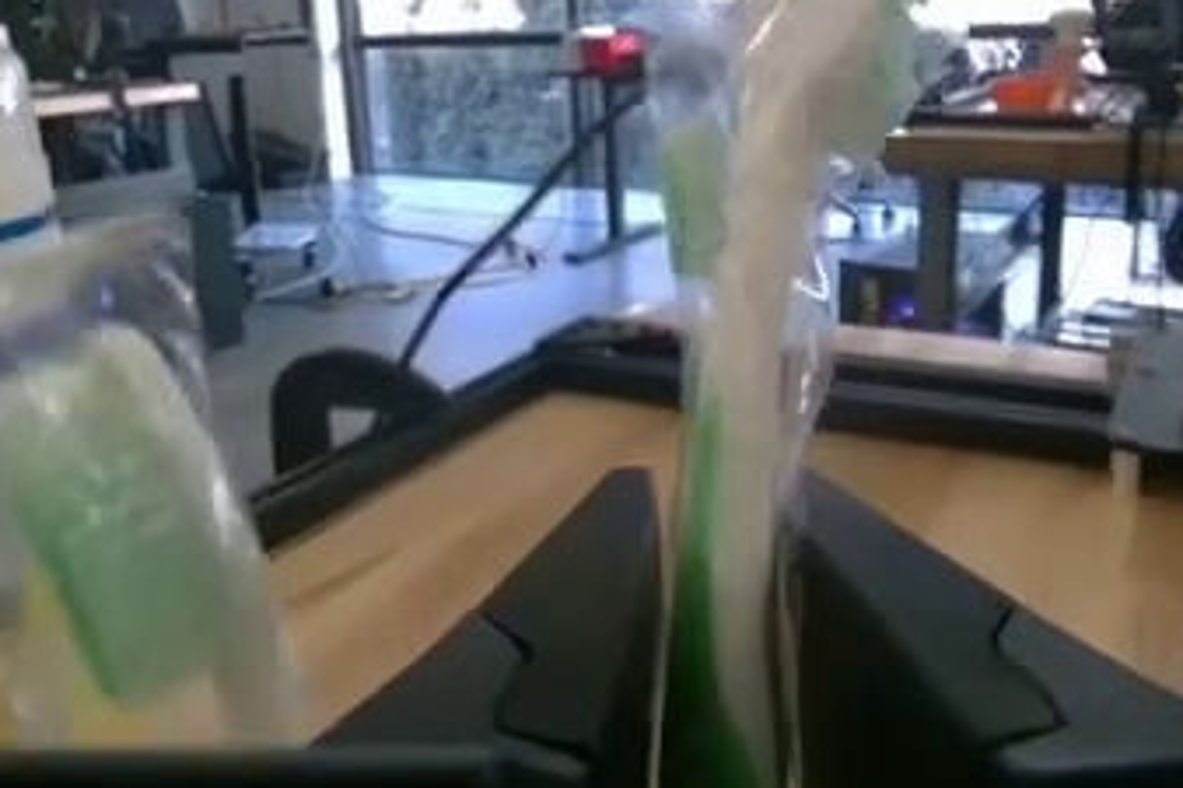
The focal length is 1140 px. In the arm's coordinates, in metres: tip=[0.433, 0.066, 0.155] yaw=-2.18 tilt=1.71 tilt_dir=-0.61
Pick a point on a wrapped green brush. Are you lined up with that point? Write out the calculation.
Wrapped green brush: pixel (754, 323)
Going straight down, the gripper lands at: (717, 495)
Offset right in the image ~ 0.002 m
Offset up in the image ~ -0.011 m, after correcting for the viewing angle (in raw pixels, the point is above the landing spot)
Image right, in the arm's axes = (cos(yaw), sin(yaw)) = (cos(-2.18), sin(-2.18)) = (-0.572, -0.820)
Image up, in the arm's axes = (-sin(yaw), cos(yaw)) = (0.820, -0.572)
Move = offset right * image right + offset up * image up = 0.002 * (-0.572, -0.820) + (-0.011) * (0.820, -0.572) = (-0.010, 0.005) m
Goal = tip + move = (0.433, 0.066) + (-0.010, 0.005) = (0.423, 0.071) m
Distance to move = sqrt((-0.010)**2 + 0.005**2) = 0.011 m
Lined up (within 0.02 m)? 0.011 < 0.02, so yes
